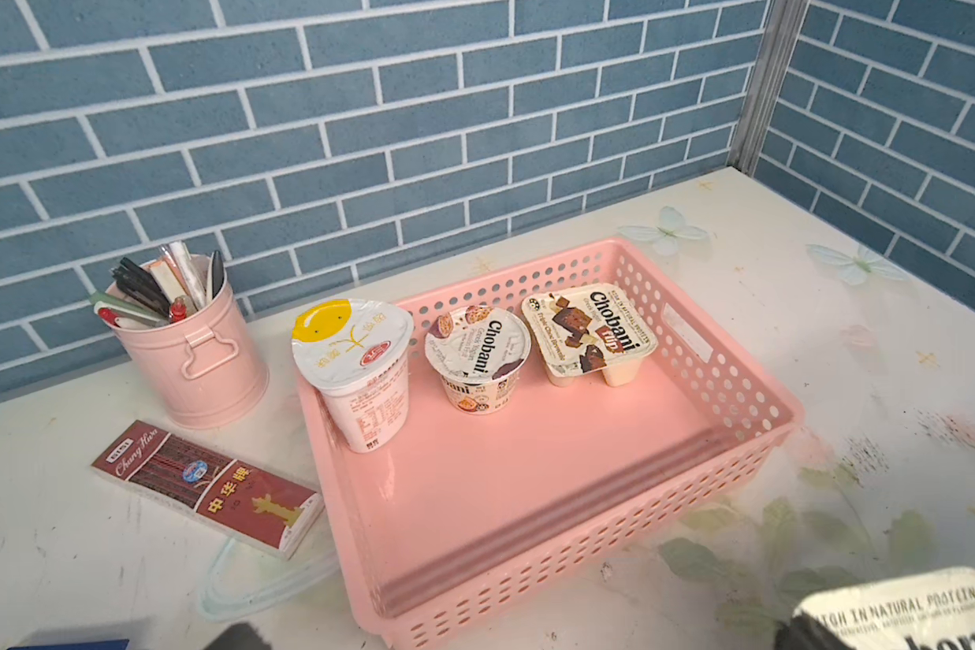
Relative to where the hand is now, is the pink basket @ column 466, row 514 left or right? left
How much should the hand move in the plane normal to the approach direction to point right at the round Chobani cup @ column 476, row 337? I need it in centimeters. left by 3.9 / down by 13.7
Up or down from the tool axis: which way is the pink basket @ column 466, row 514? down
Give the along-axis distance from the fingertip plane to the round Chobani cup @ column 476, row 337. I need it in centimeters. 36.0
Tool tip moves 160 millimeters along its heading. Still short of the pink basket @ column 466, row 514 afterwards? yes
